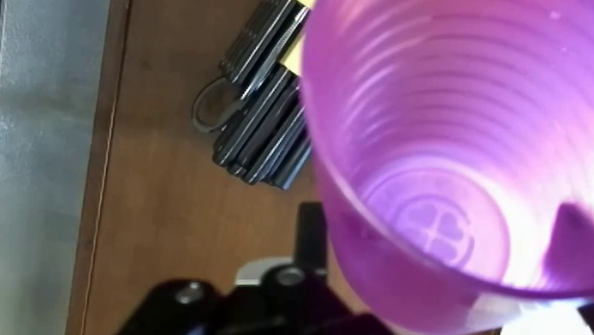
The spot at 225,194 sits 31.0 inches from the camera.
Relative to the camera, the spot at 97,261 sits at a depth of 30.9 inches.
From the camera's viewpoint, the farther of the spot at 252,249 and the spot at 217,334 is the spot at 252,249.
The image puts the spot at 211,301 at a depth of 4.4 inches.
The estimated distance from the spot at 236,50 to the spot at 97,261 is 12.7 inches.
